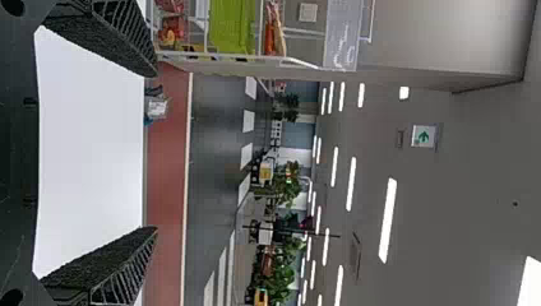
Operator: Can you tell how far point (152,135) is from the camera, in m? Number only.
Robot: 2.52
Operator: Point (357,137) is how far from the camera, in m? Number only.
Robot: 6.49
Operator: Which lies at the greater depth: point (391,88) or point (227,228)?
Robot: point (227,228)
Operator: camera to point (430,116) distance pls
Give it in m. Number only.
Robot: 3.21
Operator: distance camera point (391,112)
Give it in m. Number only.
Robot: 4.47
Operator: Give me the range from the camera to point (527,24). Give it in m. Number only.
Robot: 1.92
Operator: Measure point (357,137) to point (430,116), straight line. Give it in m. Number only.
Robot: 3.28
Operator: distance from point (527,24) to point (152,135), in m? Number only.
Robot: 3.03
